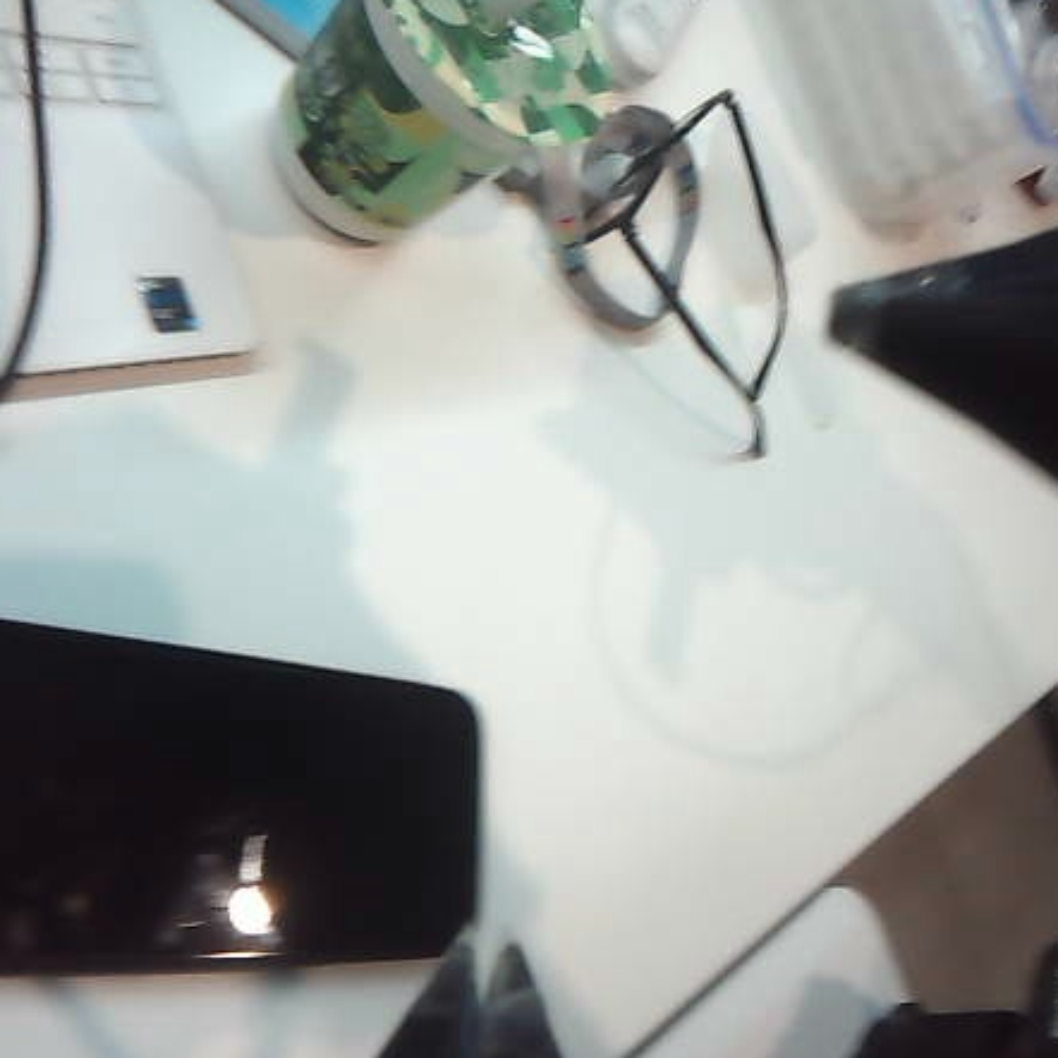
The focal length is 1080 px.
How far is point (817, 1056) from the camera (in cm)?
43.7
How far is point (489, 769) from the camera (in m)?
0.36
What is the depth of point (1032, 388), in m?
0.23
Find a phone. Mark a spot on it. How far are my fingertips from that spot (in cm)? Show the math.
Where the fingertips would meet: at (488, 986), depth: about 9.5 cm
Phone: at (104, 800), depth: about 26.7 cm
Forward = object depth - fingertip depth = 26.7 - 9.5 = 17.2 cm
Right of the fingertips: about -11.1 cm
Down from the fingertips: about 2.3 cm
Distance = sqrt(forward^2 + right^2 + down^2) = sqrt(17.2^2 + (-11.1)^2 + 2.3^2) = 20.6 cm
